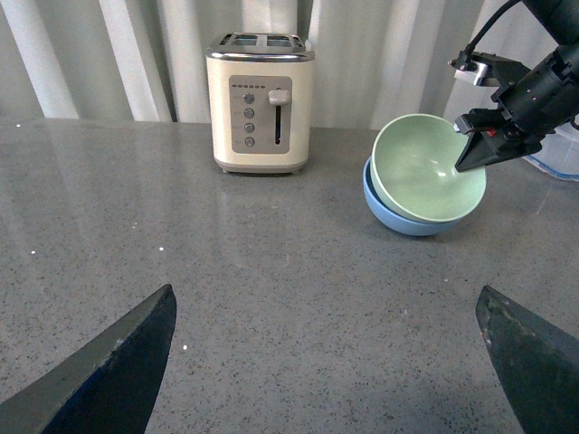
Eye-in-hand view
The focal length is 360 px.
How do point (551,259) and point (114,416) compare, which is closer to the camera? Point (114,416).
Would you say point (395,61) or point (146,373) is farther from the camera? Point (395,61).
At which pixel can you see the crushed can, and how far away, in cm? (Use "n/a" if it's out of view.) n/a
